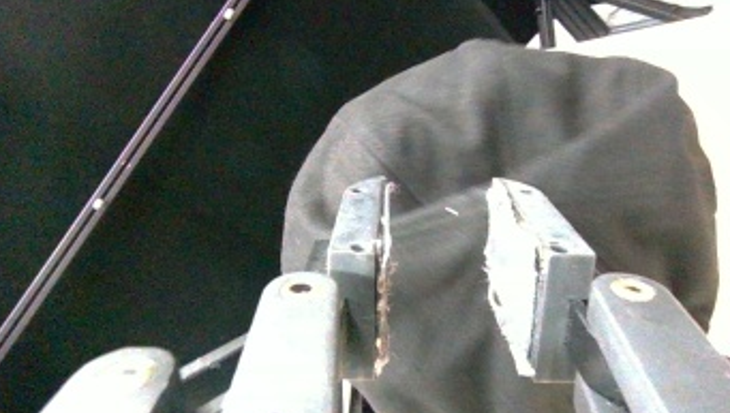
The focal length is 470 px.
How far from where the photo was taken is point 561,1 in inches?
54.87

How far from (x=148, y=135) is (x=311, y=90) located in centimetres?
40.5

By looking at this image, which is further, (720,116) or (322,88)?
(322,88)

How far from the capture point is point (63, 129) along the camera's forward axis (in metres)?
1.06

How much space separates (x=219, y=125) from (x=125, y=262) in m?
0.40

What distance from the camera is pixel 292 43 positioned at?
1188 millimetres

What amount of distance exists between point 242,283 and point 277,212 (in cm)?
20.8

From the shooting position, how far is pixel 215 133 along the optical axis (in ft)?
3.83

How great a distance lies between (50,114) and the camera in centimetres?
104.6

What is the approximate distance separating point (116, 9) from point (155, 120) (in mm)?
253

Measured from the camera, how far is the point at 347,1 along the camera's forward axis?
3.983 ft

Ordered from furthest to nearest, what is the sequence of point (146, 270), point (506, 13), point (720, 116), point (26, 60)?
point (506, 13) > point (146, 270) > point (26, 60) > point (720, 116)

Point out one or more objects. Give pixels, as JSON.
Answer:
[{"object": "beanie", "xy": [542, 131]}]

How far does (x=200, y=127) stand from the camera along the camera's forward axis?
3.779 ft

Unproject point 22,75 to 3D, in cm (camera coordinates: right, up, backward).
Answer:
(-72.1, 27.7, -101.7)

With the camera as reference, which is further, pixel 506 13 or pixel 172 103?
pixel 506 13

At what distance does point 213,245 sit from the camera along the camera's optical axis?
122.1 cm

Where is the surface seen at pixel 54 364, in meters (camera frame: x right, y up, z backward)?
(-0.726, -0.371, -1.158)
